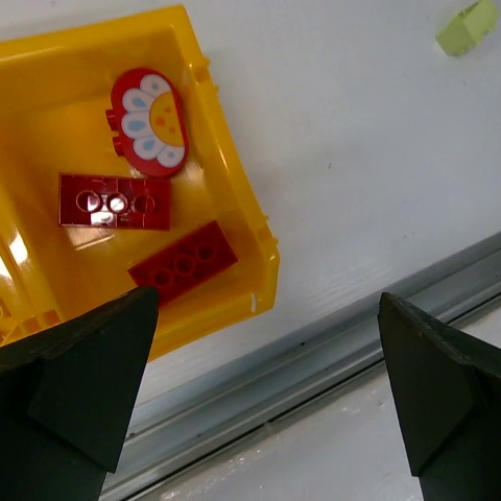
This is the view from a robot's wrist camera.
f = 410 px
Which is closest to the gripper fingers — the light green brick or the yellow plastic tray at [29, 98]? Answer in a sentence.
Of the light green brick and the yellow plastic tray, the one with less distance to the fingertips is the yellow plastic tray.

